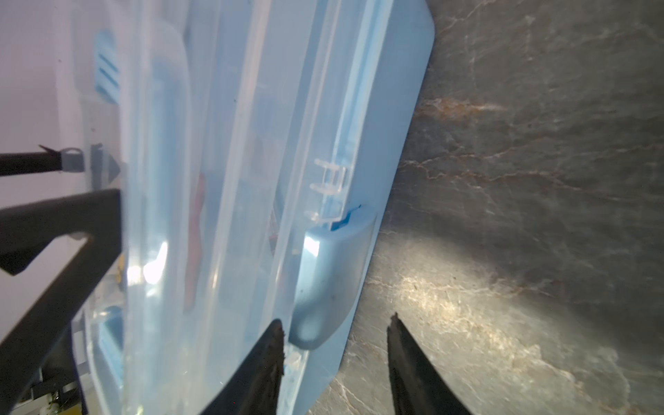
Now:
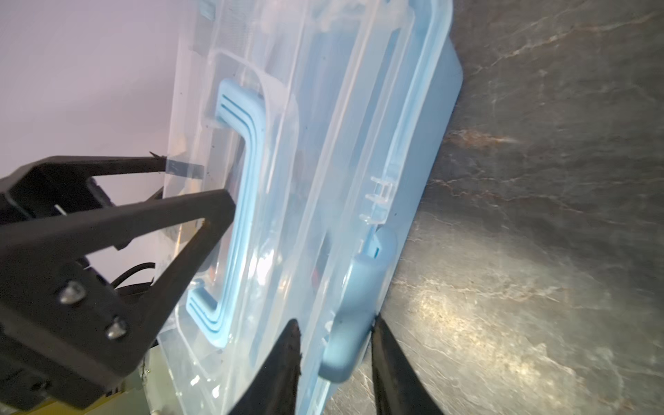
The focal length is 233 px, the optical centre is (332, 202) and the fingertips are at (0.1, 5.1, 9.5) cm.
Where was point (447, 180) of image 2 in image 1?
[422, 160]
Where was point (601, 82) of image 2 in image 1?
[601, 25]
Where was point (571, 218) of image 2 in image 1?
[567, 197]
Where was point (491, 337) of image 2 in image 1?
[477, 340]
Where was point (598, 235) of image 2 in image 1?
[599, 216]
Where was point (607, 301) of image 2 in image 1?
[610, 293]
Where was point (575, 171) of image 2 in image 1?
[570, 139]
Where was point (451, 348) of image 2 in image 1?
[434, 353]
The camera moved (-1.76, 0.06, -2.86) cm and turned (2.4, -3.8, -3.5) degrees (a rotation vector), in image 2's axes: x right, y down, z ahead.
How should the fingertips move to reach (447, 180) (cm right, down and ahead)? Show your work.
Same point in image 1: (422, 160)
Lens distortion: small
Without the rotation = (422, 160) rotated by (-2.4, 3.8, 3.5) degrees = (442, 175)
Parallax in x = 442 - 447 = -5 px, too small to triangulate
Estimated depth ≈ 16.3 cm
Right of the camera = (x - centre x) × depth / focal length = (447 - 332) × 16.3 / 233 = 8.0 cm
Down from the camera = (y - centre y) × depth / focal length = (180 - 202) × 16.3 / 233 = -1.5 cm
Offset = (right, down, depth) - fingertips = (8.0, -1.5, 16.3) - (0.1, 5.1, 9.5) = (7.9, -6.6, 6.8) cm
Would the fingertips close on that exact spot? no
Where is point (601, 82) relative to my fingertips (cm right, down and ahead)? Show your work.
Same point in image 1: (601, 25)
Lens distortion: small
Without the rotation = (601, 25) rotated by (-2.4, 3.8, 3.5) degrees = (642, 44)
Parallax in x = 642 - 601 = 41 px
Pixels from centre = 642 - 332 = 310 px
Depth = (focal length × move right - pixels from centre × move ahead) / parallax = (233 × (-1.76) - 310 × (-2.86)) / 41 = (-410.08 - (-886.6)) / 41 = 476.52 / 41 = 11.6 cm
Right of the camera ≈ 13.5 cm
Down from the camera ≈ -5.6 cm
Offset = (right, down, depth) - fingertips = (13.5, -5.6, 11.6) - (0.1, 5.1, 9.5) = (13.4, -10.7, 2.1) cm
Would the fingertips close on that exact spot? no
